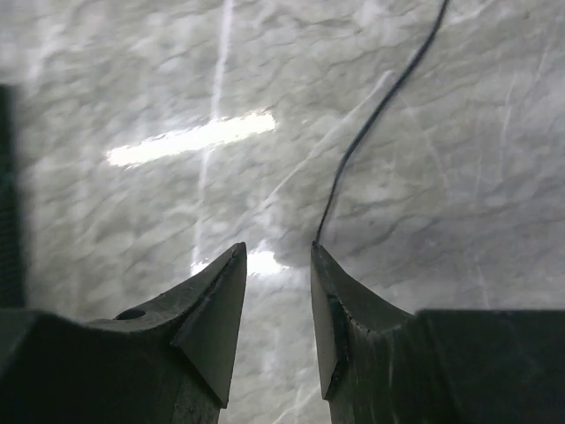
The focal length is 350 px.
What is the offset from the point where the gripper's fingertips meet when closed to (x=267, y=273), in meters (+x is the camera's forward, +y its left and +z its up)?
(0.045, 0.006, -0.017)

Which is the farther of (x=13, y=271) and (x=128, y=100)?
(x=13, y=271)

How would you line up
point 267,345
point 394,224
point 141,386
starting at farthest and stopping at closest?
point 267,345
point 394,224
point 141,386

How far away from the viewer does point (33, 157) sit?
0.206 m

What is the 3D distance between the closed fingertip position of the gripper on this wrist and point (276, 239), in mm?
41

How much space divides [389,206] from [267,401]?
0.138 meters

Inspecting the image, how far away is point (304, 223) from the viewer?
186mm

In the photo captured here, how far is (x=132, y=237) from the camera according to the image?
0.670 ft

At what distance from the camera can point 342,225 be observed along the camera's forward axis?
0.598 feet

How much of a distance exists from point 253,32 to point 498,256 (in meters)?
0.166

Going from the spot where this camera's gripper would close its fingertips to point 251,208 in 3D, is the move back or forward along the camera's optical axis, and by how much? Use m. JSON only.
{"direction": "forward", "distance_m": 0.040}

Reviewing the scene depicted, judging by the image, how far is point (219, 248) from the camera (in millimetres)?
196

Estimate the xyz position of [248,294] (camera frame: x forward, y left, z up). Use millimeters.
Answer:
(198, 23, -48)

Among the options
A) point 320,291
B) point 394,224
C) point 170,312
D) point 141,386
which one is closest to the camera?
point 141,386

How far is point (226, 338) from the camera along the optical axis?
0.111 meters

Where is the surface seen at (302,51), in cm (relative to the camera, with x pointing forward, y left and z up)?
(17.0, -0.7, 7.8)

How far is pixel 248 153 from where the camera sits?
7.24 inches

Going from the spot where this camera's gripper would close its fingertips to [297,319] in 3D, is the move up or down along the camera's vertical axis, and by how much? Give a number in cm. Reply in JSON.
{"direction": "down", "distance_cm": 4.3}

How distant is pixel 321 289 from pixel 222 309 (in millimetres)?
30

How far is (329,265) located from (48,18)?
205mm

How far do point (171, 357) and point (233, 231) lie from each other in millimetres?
131

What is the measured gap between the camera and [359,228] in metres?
0.181

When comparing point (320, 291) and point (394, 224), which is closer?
point (320, 291)

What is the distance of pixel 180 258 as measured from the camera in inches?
7.93

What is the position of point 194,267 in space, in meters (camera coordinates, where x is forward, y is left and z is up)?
(0.201, 0.055, -0.033)

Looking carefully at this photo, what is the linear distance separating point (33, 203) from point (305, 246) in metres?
0.170

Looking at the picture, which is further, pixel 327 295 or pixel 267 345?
pixel 267 345
